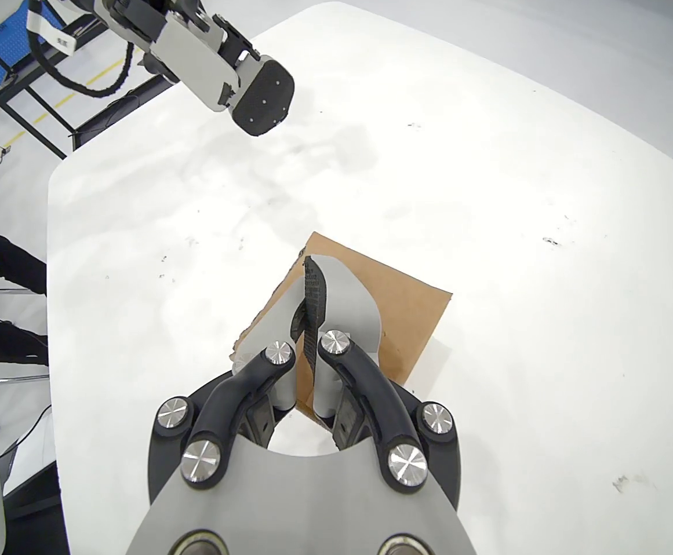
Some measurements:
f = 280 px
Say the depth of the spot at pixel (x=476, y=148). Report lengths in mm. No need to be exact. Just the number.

269

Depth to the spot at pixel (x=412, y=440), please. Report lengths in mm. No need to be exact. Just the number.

63

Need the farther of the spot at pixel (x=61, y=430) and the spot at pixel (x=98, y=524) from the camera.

spot at pixel (x=61, y=430)

